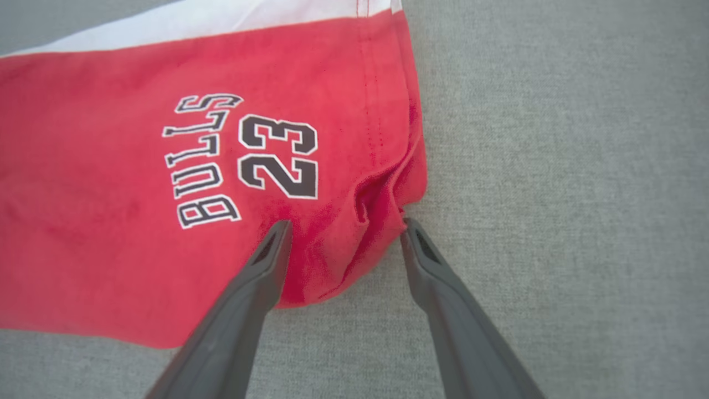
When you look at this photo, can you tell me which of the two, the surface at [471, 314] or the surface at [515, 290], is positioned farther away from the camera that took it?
I'd go with the surface at [515, 290].
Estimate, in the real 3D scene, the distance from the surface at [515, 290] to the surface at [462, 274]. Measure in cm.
Best guess: 2.2 centimetres.
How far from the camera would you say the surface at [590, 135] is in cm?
Roughly 11.7 centimetres.
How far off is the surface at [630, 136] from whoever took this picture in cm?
11.5 centimetres or so.
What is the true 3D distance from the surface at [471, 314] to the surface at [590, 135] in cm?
About 11.1 centimetres, straight-line.
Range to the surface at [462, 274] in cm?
The camera is 11.2 centimetres from the surface at [462, 274].
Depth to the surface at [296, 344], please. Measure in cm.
Estimated at 11.6 centimetres.
